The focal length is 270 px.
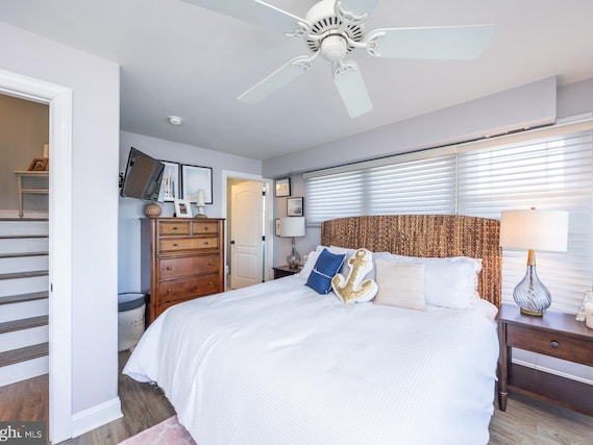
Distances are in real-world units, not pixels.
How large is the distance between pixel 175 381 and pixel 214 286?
1.95m

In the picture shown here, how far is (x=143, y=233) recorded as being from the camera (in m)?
3.41

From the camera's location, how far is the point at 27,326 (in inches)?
96.7

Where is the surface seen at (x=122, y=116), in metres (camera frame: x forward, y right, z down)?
(2.86, -1.79, -1.10)

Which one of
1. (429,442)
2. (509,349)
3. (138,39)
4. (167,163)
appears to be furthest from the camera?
(167,163)

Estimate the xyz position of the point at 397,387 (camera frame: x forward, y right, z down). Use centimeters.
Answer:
(100, 38, 62)

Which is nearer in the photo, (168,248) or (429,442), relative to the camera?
(429,442)

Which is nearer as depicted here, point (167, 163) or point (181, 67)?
point (181, 67)

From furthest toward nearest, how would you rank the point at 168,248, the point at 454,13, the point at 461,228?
the point at 168,248 → the point at 461,228 → the point at 454,13

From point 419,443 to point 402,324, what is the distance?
851mm

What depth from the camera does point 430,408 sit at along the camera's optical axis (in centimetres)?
95

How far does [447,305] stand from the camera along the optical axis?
6.55 feet

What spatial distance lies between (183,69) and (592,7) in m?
2.44

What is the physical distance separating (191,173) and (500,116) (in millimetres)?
3656

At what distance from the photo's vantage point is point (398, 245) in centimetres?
284

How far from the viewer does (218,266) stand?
3592 millimetres

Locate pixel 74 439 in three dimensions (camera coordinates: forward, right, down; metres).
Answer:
(1.72, -1.36, 1.34)

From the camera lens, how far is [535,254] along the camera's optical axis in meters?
2.18

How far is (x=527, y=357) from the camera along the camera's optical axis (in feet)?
7.32

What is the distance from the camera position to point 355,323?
5.50 ft

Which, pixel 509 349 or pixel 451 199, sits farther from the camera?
pixel 451 199

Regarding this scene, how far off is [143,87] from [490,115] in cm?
292

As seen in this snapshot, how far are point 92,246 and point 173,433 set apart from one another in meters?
1.30
